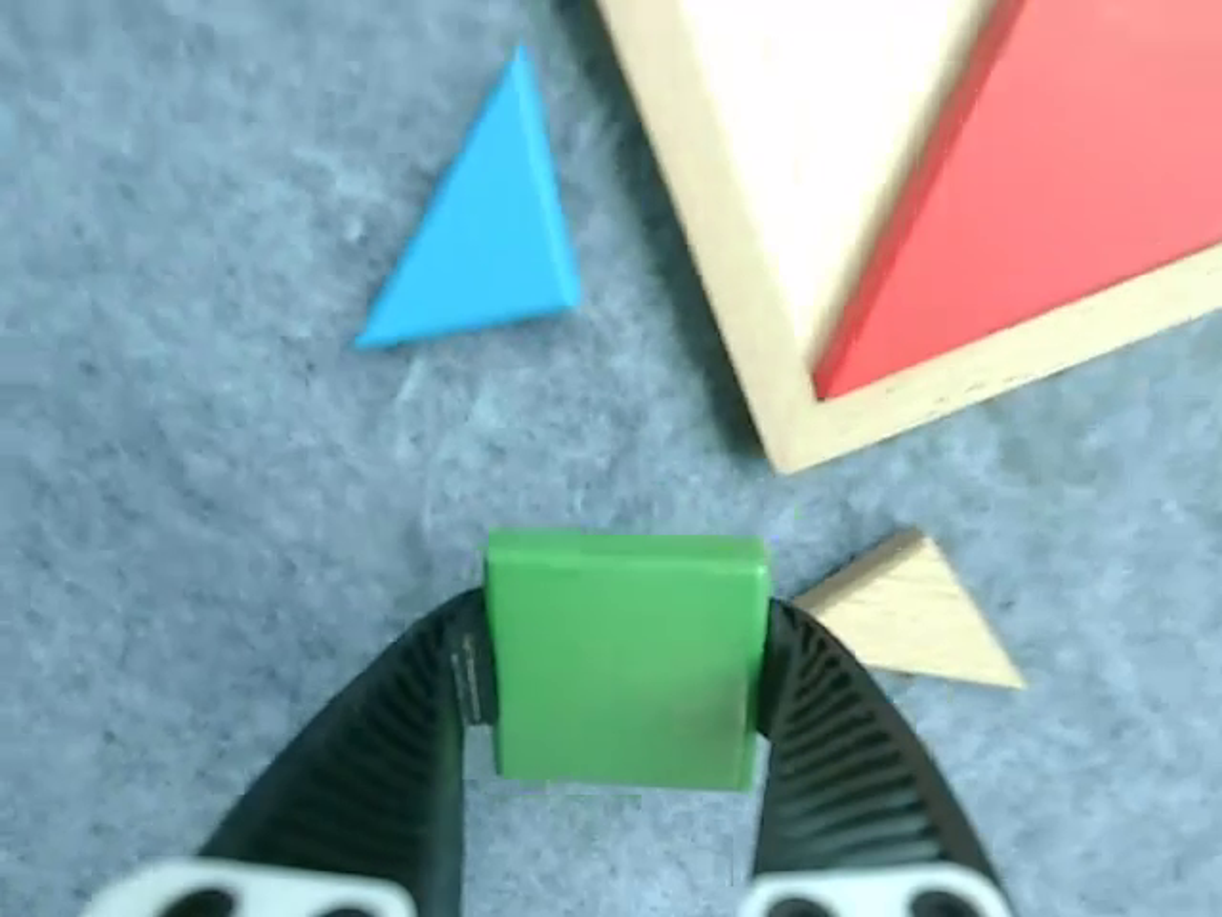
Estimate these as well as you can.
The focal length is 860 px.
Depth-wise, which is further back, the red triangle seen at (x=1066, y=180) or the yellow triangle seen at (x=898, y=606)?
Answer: the yellow triangle
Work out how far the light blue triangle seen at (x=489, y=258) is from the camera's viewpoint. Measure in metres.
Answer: 0.120 m
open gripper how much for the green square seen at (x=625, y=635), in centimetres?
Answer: 3.5 cm
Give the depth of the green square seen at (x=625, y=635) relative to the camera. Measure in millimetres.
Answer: 113 mm
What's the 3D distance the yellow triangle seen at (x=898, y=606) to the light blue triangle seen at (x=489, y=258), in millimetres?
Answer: 85 mm
